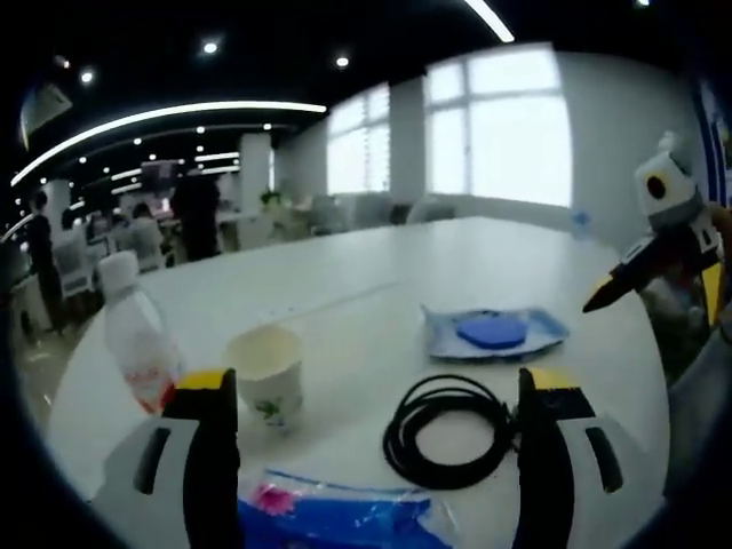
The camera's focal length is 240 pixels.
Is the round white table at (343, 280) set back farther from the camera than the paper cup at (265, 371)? yes
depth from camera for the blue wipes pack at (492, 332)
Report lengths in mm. 298 mm
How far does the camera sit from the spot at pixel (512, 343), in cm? 27 cm
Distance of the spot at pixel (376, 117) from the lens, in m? 3.14 m
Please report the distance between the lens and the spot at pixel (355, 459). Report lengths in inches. 6 in
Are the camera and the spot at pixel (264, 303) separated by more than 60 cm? no
